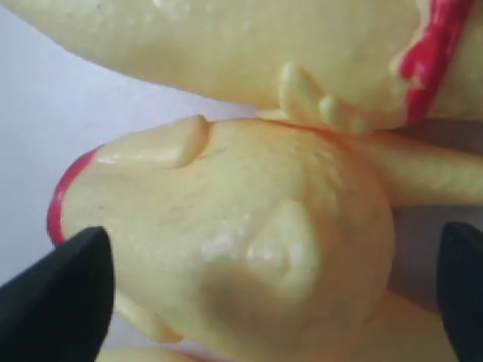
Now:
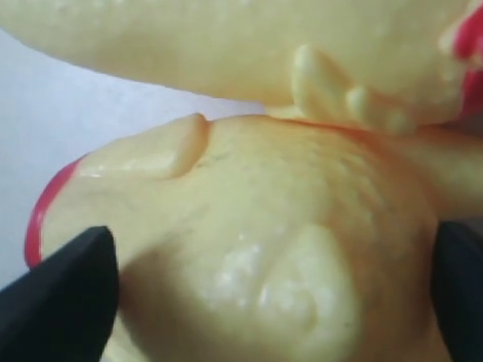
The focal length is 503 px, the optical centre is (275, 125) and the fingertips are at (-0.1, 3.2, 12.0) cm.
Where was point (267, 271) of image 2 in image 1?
[254, 233]
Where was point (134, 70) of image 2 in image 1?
[154, 74]
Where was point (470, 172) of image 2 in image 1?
[415, 168]
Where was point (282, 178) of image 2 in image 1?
[269, 166]
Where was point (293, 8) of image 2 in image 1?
[282, 34]
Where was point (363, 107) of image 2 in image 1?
[332, 113]
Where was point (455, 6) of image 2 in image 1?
[402, 39]
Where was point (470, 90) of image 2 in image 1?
[411, 103]
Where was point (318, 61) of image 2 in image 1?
[300, 75]
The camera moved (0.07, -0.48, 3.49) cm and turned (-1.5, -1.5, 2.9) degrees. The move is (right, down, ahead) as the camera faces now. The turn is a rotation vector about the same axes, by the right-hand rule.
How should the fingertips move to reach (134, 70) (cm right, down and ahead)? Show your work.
Match in image 1: (154, 74)
Lens distortion: small
Corrected for the turn = (154, 74) rotated by (1.5, 1.5, -2.9) degrees = (165, 67)
Shift in x = 165 - 134 = 31 px
Pixels from centre = 165 - 275 = -110 px
Depth = (focal length × move right - pixels from centre × move ahead) / shift = (503 × 0.07 - (-110) × 3.49) / 31 = (35.21 - (-383.9)) / 31 = 419.11 / 31 = 13.5 cm
Right of the camera = (x - centre x) × depth / focal length = (134 - 275) × 13.5 / 503 = -3.8 cm
Down from the camera = (y - centre y) × depth / focal length = (70 - 125) × 13.5 / 503 = -1.5 cm
Offset = (right, down, depth) - fingertips = (-3.8, -1.5, 13.5) - (-0.1, 3.2, 12.0) = (-3.7, -4.7, 1.5) cm
Would the fingertips close on that exact spot? no
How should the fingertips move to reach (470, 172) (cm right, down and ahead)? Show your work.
Match in image 1: (415, 168)
Lens distortion: small
Corrected for the turn = (415, 168) rotated by (1.5, 1.5, -2.9) degrees = (431, 148)
Shift in x = 431 - 470 = -39 px
Pixels from centre = 431 - 275 = 156 px
Depth = (focal length × move right - pixels from centre × move ahead) / shift = (503 × 0.07 - 156 × 3.49) / (-39) = (35.21 - 544.44) / (-39) = -509.23 / (-39) = 13.1 cm
Right of the camera = (x - centre x) × depth / focal length = (470 - 275) × 13.1 / 503 = 5.1 cm
Down from the camera = (y - centre y) × depth / focal length = (172 - 125) × 13.1 / 503 = 1.2 cm
Offset = (right, down, depth) - fingertips = (5.1, 1.2, 13.1) - (-0.1, 3.2, 12.0) = (5.2, -2.0, 1.1) cm
Would the fingertips close on that exact spot? no
